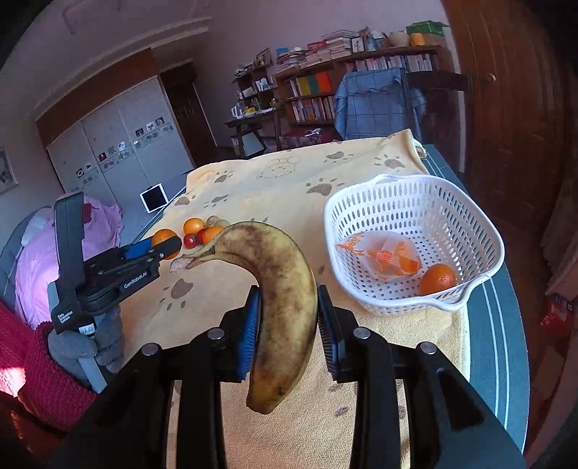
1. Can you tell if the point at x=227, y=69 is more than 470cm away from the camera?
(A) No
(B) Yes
A
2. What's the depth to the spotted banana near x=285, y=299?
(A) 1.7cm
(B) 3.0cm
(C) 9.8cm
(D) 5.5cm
C
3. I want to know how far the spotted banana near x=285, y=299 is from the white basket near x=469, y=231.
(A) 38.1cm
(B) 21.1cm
B
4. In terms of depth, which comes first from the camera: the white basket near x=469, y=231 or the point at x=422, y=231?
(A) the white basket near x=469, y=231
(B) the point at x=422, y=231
A
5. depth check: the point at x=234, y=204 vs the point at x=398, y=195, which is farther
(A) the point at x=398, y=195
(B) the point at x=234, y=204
B
